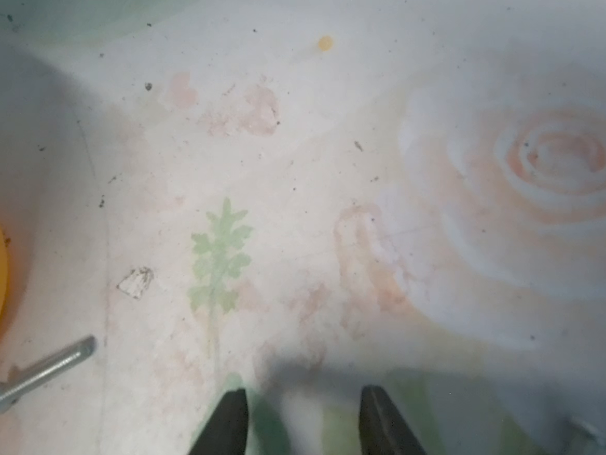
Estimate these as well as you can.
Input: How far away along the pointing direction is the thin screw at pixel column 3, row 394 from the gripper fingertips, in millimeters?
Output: 14mm
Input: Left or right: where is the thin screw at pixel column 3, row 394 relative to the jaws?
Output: left
